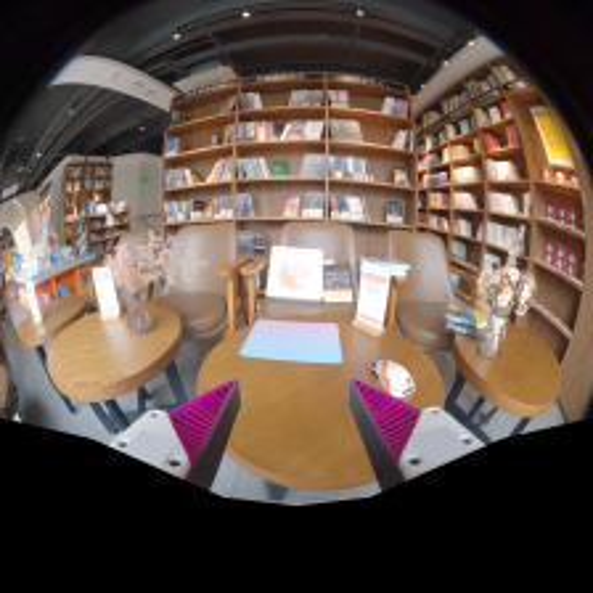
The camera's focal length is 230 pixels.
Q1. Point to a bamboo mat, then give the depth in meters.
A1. I'd need a view that shows the bamboo mat, and this one doesn't.

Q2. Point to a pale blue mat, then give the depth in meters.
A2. <292, 340>, 0.65 m

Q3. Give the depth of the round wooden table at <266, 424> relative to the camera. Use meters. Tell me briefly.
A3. In this image, the depth of the round wooden table at <266, 424> is roughly 0.37 m.

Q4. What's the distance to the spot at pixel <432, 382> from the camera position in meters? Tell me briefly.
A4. The camera is separated from the spot at pixel <432, 382> by 0.46 m.

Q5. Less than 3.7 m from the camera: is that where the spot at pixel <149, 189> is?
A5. no

